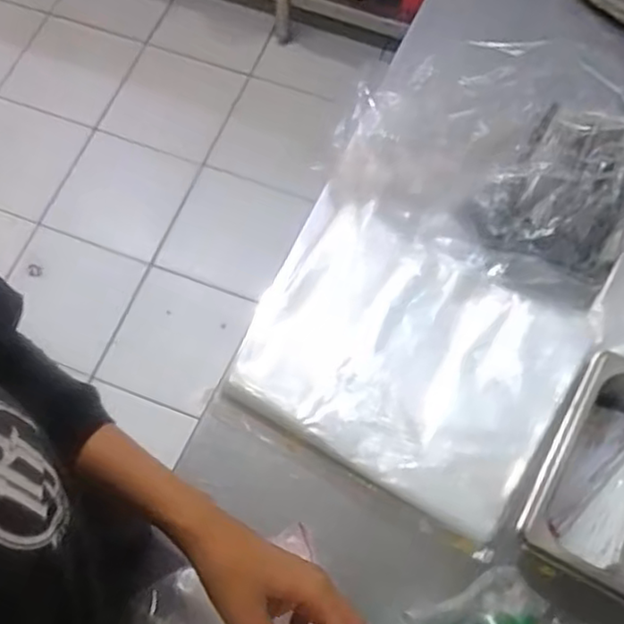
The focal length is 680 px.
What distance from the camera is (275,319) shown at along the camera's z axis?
61.2 centimetres

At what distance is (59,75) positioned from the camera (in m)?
1.937

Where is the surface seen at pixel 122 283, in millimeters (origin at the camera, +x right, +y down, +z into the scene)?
(-472, -70, 1674)

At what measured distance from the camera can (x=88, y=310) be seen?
1.649 m

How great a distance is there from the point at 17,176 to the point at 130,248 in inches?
14.74

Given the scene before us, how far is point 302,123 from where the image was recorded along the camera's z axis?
6.445ft

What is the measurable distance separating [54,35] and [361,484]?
6.688ft

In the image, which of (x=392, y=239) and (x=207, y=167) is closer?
(x=392, y=239)

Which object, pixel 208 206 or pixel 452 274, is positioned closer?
pixel 452 274

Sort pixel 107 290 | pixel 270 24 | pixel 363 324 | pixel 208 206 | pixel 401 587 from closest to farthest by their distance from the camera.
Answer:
pixel 401 587 < pixel 363 324 < pixel 107 290 < pixel 208 206 < pixel 270 24

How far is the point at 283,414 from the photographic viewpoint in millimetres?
573

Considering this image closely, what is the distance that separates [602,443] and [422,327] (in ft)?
0.583

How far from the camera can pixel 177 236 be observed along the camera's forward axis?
5.806 feet

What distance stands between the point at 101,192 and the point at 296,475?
1425 mm

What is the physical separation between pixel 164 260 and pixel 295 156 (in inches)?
19.33

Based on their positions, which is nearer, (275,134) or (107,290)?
(107,290)

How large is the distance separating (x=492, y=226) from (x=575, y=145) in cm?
11.0

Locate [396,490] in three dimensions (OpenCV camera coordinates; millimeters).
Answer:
(68, 145, 551)

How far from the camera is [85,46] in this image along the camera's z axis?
211.0 centimetres

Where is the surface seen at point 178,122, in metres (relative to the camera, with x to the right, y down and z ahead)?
(-0.378, -0.529, 1.930)

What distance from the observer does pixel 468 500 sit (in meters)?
0.548

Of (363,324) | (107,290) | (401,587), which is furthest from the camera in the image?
(107,290)

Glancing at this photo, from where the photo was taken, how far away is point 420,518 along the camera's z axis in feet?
1.794
